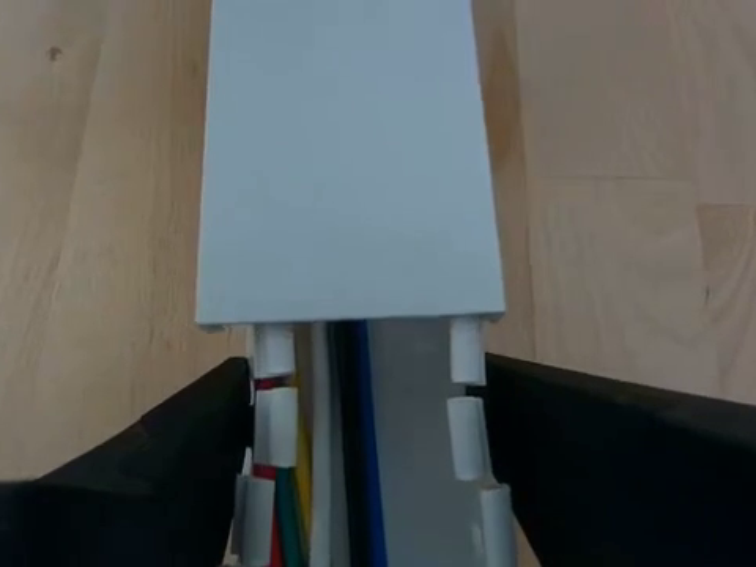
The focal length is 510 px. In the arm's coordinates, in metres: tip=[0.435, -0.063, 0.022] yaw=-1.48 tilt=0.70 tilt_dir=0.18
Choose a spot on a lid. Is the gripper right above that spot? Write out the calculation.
Lid: at (350, 158)
Spot straight below the gripper: (364, 377)
Error right in the image ~ -0.001 m
Error up in the image ~ 0.032 m
Image right, in the arm's axes = (cos(yaw), sin(yaw)) = (cos(-1.48), sin(-1.48)) = (0.091, -0.996)
Image up, in the arm's axes = (-sin(yaw), cos(yaw)) = (0.996, 0.091)
Move = error right * image right + error up * image up = -0.001 * (0.091, -0.996) + 0.032 * (0.996, 0.091) = (0.032, 0.004) m
Target = tip + move = (0.435, -0.063) + (0.032, 0.004) = (0.467, -0.059) m
Length of the move = sqrt(0.032**2 + 0.004**2) = 0.032 m
Lined up (within 0.02 m)? 0.032 >= 0.02, so no
